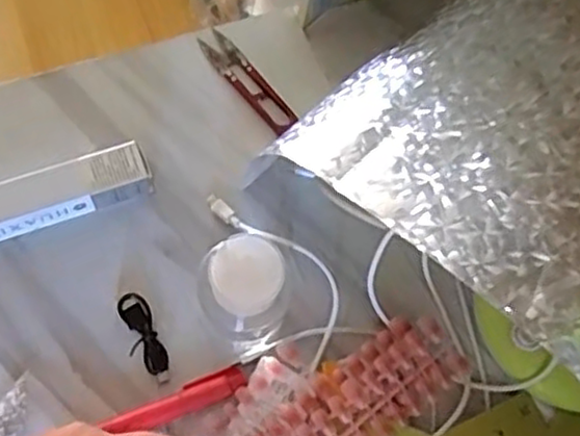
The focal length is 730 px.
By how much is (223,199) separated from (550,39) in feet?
0.829

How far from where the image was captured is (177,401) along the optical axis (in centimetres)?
50.0

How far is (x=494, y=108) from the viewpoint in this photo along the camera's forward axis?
0.441 metres

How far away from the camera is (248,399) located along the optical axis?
1.655ft

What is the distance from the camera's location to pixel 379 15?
2.062 ft

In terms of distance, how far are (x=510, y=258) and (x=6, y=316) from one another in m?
0.347

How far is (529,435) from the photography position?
1.699 ft

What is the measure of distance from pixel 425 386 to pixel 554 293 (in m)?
0.168

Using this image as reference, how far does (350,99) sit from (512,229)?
0.141 m

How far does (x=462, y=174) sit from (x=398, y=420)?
0.187 m

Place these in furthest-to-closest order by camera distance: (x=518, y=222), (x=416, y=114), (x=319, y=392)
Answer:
(x=319, y=392) → (x=416, y=114) → (x=518, y=222)

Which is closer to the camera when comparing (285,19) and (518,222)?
(518,222)

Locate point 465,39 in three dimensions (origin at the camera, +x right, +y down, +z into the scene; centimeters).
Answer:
(11.3, -11.7, 48.5)

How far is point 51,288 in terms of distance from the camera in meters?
0.528

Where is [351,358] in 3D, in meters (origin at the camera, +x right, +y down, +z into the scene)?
(0.042, 0.096, 0.517)

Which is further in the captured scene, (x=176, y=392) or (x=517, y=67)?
(x=176, y=392)

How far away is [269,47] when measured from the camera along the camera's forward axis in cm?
63.7

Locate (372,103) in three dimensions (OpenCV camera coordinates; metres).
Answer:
(0.051, -0.072, 0.465)

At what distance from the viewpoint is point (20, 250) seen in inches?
21.13

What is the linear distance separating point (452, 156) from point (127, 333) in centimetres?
25.7

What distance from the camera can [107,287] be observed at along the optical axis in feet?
1.741

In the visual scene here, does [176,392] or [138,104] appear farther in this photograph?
[138,104]

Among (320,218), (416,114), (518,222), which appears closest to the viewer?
(518,222)
